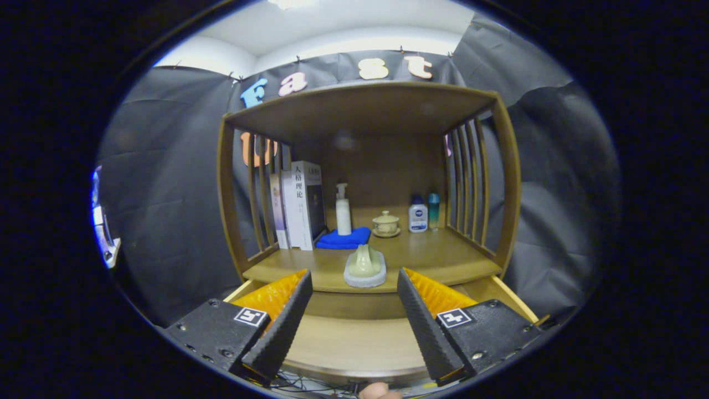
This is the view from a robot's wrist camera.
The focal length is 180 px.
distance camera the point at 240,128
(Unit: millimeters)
It's 311 millimeters away.

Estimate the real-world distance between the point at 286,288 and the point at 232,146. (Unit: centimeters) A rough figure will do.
I'd say 35 centimeters.

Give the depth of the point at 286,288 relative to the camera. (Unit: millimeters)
It's about 106 millimeters away.

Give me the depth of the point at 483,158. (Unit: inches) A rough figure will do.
12 inches.

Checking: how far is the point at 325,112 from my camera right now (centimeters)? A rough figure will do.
Roughly 32 centimeters.

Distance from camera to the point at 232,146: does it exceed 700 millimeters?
no

